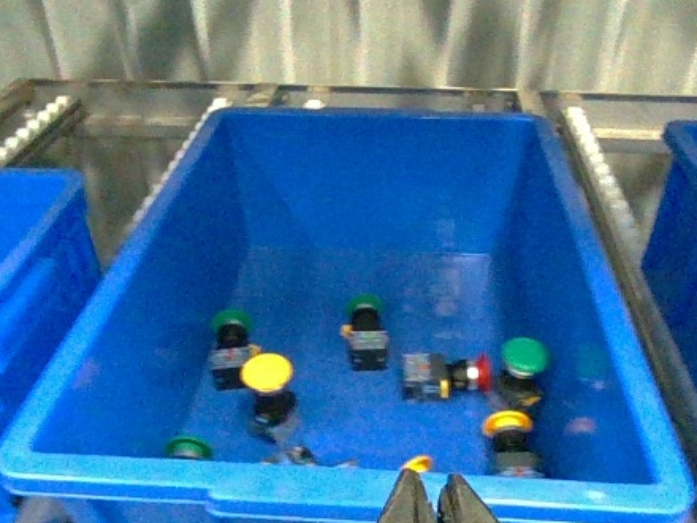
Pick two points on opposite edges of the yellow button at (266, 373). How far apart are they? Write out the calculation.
Physical size ~ 4.3 cm
Edges: (241, 373), (292, 373)
Size in pixels = 292 - 241 = 51 px
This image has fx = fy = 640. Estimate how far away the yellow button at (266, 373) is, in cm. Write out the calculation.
Distance = focal length * physical size / size in pixels = 640 * 4.3 / 51 = 54.0 cm
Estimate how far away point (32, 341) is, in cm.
48.1
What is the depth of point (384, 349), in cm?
60.3
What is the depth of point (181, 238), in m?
0.554
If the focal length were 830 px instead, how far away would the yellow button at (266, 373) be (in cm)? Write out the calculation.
Distance = focal length * physical size / size in pixels = 830 * 4.3 / 51 = 70.0 cm
